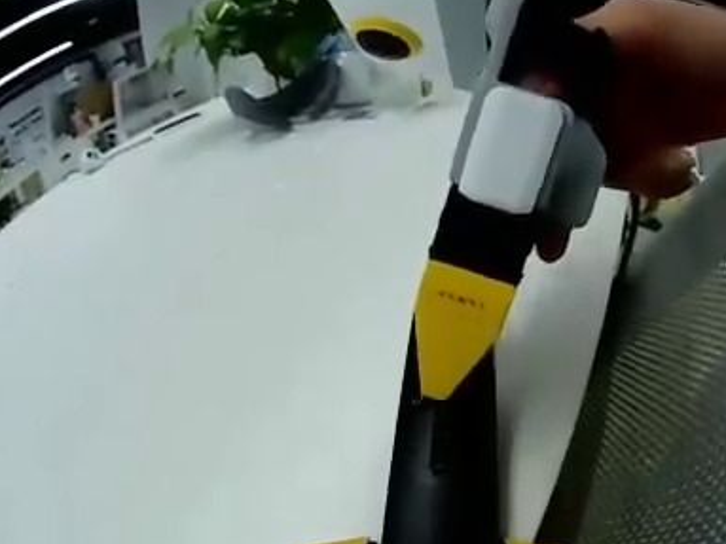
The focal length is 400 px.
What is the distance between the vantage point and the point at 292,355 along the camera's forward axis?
0.191 metres

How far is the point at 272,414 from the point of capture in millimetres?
165

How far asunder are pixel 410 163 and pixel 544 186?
299mm

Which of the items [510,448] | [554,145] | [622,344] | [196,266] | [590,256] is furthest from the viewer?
[196,266]

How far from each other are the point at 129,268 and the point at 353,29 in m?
0.267

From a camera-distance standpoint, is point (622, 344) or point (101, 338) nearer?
point (622, 344)

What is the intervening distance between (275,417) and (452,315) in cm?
10.1

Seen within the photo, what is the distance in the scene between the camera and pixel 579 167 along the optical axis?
9.7cm

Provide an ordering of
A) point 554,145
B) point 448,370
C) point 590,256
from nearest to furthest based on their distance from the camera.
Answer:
1. point 554,145
2. point 448,370
3. point 590,256

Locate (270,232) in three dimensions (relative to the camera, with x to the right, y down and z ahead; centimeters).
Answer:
(-7.1, -3.1, 29.8)

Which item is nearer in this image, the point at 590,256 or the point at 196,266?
the point at 590,256

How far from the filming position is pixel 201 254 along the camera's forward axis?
0.291 meters

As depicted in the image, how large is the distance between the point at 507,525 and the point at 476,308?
7.7cm

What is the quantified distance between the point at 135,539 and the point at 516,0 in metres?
0.223

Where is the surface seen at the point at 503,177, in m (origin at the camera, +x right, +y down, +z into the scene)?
(0.031, -0.023, 0.087)

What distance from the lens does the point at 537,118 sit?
3.15 inches

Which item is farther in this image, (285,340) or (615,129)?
(285,340)

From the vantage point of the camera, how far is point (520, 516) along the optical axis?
0.356 ft

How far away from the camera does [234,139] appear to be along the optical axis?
22.34 inches

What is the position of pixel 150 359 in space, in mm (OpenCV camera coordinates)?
(-126, 44, 208)

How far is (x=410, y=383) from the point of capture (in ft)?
0.433

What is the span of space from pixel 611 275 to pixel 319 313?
0.168m

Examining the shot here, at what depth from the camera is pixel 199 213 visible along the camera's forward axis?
14.16 inches
